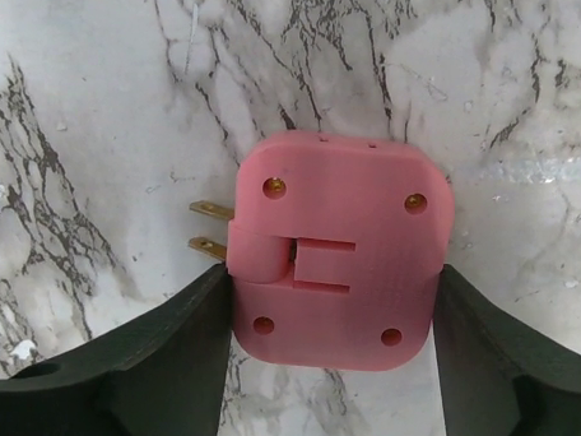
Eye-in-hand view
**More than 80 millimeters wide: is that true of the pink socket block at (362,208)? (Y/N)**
N

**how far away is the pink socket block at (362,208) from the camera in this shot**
About 12.5 centimeters

